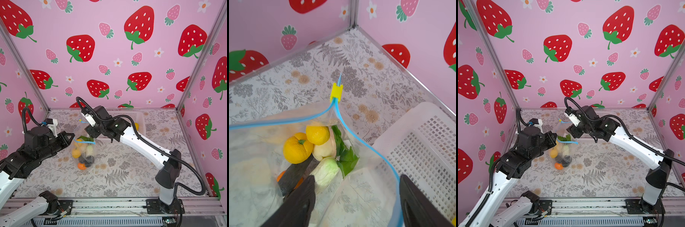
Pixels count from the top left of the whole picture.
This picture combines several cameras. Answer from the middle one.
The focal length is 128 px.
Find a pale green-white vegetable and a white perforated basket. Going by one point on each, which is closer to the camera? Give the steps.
Pale green-white vegetable: pixel (327, 170), depth: about 29.0 cm
White perforated basket: pixel (452, 157), depth: about 37.5 cm
Depths: 29.0 < 37.5
Answer: pale green-white vegetable
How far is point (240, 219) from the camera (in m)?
0.299
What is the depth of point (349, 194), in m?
0.342
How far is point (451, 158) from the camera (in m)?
0.378
